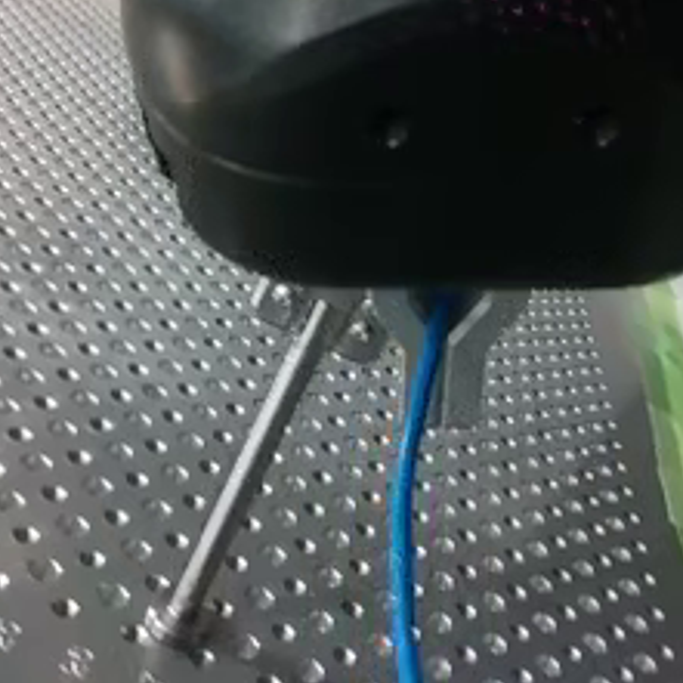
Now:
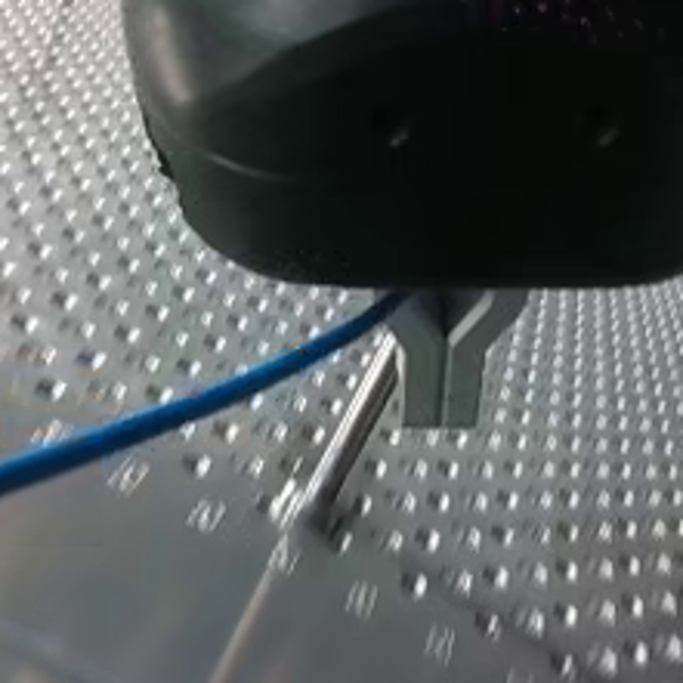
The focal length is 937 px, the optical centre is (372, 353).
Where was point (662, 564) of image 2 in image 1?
[498, 600]
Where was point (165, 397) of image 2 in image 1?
[33, 535]
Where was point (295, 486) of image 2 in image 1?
[159, 606]
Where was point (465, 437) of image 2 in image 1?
[320, 507]
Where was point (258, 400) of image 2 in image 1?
[123, 516]
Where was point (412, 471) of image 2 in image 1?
[270, 557]
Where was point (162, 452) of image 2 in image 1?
[32, 600]
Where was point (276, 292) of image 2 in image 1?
[138, 376]
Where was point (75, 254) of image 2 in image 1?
out of view
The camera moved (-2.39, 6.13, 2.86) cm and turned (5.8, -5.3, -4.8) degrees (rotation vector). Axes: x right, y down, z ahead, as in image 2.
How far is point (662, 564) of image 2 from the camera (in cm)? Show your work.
Same point in image 1: (498, 600)
Lens distortion: small
Corrected for the turn = (498, 600) rotated by (-5.8, 5.3, 4.8) degrees = (567, 724)
Shift in y = 724 - 564 = 160 px
Pixels from centre = 724 - 353 = 371 px
Depth = (focal length × move down - pixels from centre × move ahead) / shift = (937 × 6.13 - 371 × 2.86) / 160 = (5743.81 - 1061.06) / 160 = 4682.75 / 160 = 29.3 cm
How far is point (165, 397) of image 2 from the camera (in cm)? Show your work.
Same point in image 1: (33, 535)
Lens distortion: small
Corrected for the turn = (33, 535) rotated by (-5.8, 5.3, 4.8) degrees = (104, 603)
Shift in y = 603 - 397 = 206 px
Pixels from centre = 603 - 353 = 250 px
Depth = (focal length × move down - pixels from centre × move ahead) / shift = (937 × 6.13 - 250 × 2.86) / 206 = (5743.81 - 715) / 206 = 5028.81 / 206 = 24.4 cm
